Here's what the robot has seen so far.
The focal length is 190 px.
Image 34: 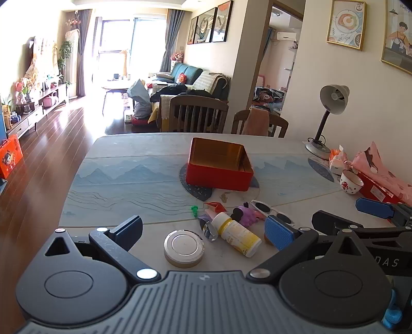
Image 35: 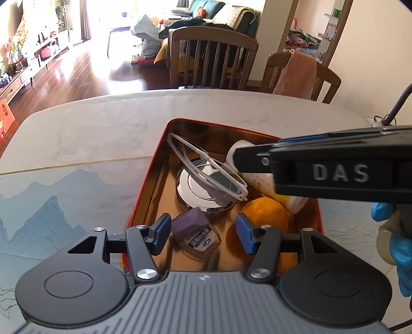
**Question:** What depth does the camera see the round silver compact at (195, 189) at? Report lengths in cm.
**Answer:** about 20.8 centimeters

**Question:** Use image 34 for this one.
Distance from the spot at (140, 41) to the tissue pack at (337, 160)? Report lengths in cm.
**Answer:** about 478.4 centimeters

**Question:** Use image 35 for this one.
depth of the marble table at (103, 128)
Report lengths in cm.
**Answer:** about 28.9 centimeters

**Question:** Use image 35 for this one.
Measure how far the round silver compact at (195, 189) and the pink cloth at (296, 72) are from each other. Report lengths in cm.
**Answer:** about 82.8 centimeters

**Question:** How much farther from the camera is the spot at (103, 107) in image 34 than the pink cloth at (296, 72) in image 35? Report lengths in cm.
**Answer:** 220.2 centimeters

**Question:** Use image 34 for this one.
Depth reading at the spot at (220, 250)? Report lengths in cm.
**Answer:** about 36.1 centimeters

